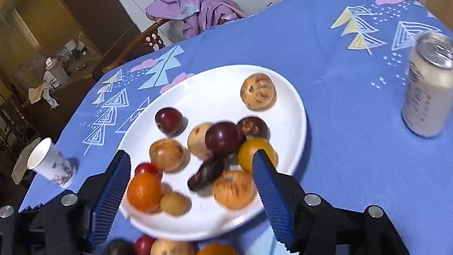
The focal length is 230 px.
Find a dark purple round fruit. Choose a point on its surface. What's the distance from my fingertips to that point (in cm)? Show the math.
Where the fingertips would meet: at (194, 158), depth ≈ 12.9 cm
Dark purple round fruit: at (223, 137), depth ≈ 22.9 cm
Forward = object depth - fingertip depth = 22.9 - 12.9 = 10.0 cm
Right of the fingertips ≈ 3.0 cm
Down from the fingertips ≈ 0.7 cm
Distance = sqrt(forward^2 + right^2 + down^2) = sqrt(10.0^2 + 3.0^2 + 0.7^2) = 10.5 cm
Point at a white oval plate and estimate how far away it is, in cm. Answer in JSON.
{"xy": [208, 96], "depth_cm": 36.0}
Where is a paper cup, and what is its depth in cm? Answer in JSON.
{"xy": [47, 161], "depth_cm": 34.8}
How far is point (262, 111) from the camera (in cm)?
28.9
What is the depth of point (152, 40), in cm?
122.1
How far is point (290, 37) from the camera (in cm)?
38.6
